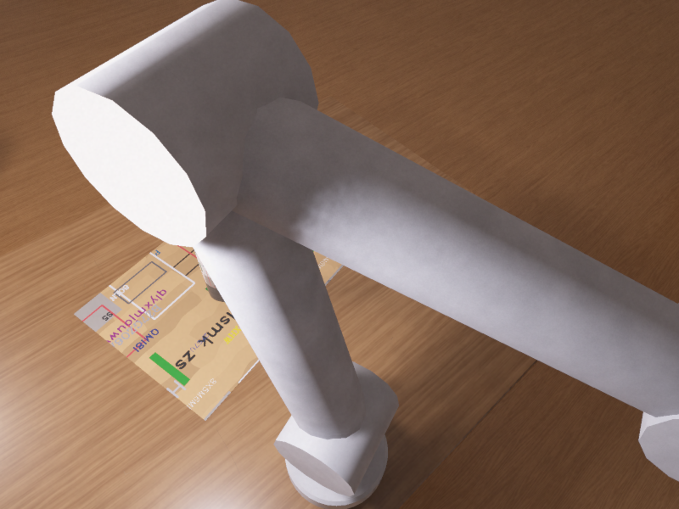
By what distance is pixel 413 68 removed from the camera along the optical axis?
2.48 m

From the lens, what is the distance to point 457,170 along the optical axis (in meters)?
1.99

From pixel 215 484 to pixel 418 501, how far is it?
75.5 cm

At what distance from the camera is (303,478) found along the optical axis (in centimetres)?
60.2

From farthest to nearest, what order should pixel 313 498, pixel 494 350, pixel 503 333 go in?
1. pixel 494 350
2. pixel 313 498
3. pixel 503 333

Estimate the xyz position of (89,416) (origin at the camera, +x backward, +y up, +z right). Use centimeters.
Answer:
(-67.7, -23.2, -35.6)

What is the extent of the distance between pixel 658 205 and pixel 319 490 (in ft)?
6.22

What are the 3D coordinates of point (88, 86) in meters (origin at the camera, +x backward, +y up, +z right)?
(-0.223, 0.079, -0.118)

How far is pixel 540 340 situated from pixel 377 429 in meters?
0.28

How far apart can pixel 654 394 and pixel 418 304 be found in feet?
1.65

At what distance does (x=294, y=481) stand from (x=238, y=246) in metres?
0.41

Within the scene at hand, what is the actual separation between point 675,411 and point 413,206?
0.23 meters

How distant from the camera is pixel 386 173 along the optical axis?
273 mm

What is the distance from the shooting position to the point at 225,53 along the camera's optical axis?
10.01 inches

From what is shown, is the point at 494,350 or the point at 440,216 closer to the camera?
the point at 440,216

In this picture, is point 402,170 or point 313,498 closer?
point 402,170

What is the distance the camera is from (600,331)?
0.29 meters

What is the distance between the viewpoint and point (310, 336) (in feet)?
1.27

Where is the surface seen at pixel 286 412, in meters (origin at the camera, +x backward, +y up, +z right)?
(-0.688, -0.229, -0.077)

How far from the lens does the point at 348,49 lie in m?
2.58

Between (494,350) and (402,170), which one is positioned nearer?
(402,170)

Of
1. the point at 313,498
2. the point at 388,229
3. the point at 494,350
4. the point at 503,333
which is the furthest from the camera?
the point at 494,350

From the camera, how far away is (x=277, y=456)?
650 mm
